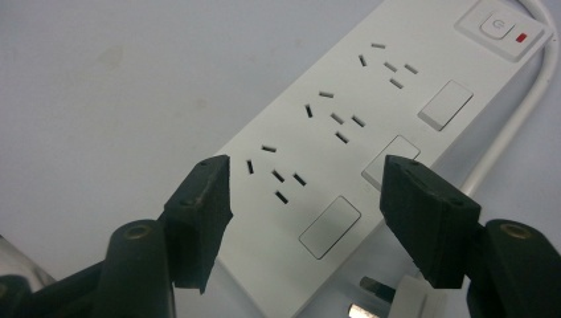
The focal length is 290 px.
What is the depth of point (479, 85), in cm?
15.4
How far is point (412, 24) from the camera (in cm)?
17.0
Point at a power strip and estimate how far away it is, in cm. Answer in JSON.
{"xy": [392, 94], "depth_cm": 15.7}
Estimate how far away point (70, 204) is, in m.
0.18
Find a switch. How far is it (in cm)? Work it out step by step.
Pixel: (453, 97)
Edge pixels: (436, 96), (454, 113)
Span in the image = sqrt((454 - 436)^2 + (113 - 96)^2) = 25 px
Actual span ≈ 1.3 cm
Distance from the camera = focal length * actual span / span in the image = 290 * 1.3 / 25 = 15.1 cm
